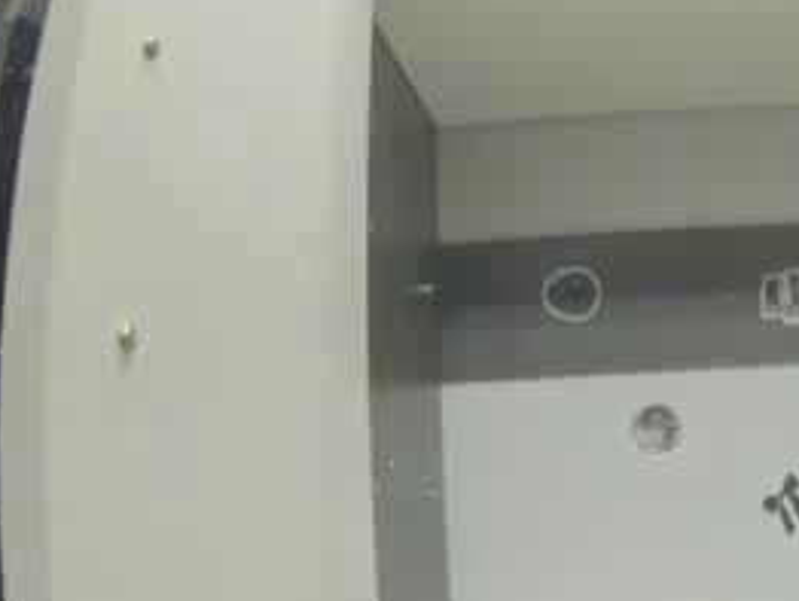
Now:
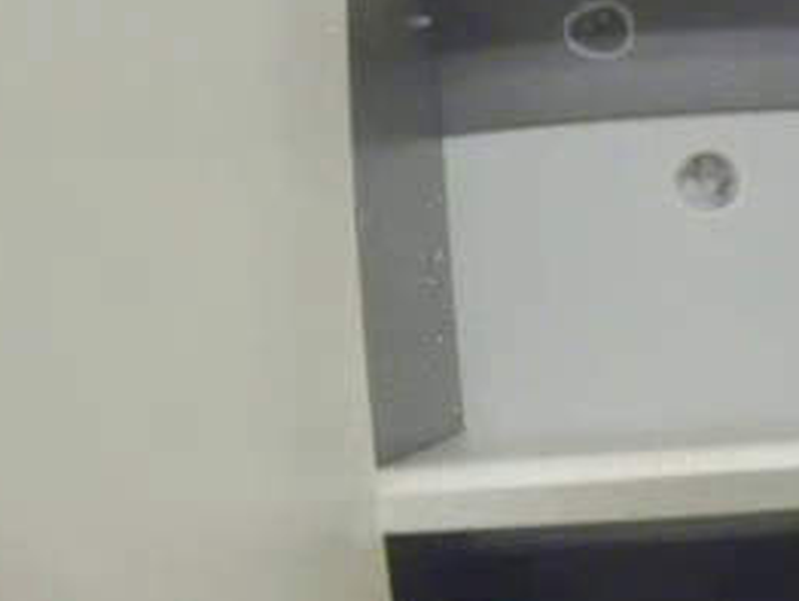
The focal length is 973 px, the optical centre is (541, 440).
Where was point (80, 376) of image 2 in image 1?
out of view
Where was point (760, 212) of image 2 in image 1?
[698, 456]
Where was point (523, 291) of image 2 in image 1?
[502, 513]
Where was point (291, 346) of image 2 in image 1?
out of view
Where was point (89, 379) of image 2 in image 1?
out of view
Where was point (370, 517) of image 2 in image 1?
out of view
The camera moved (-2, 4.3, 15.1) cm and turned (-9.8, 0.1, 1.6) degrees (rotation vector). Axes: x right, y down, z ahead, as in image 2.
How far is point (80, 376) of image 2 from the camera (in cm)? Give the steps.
Same point in image 1: out of view, so can't triangulate
Estimated depth ≈ 16.7 cm
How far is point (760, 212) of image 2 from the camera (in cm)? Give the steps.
Same point in image 1: (698, 456)
Lens distortion: too large to triangulate
Estimated depth ≈ 60.1 cm
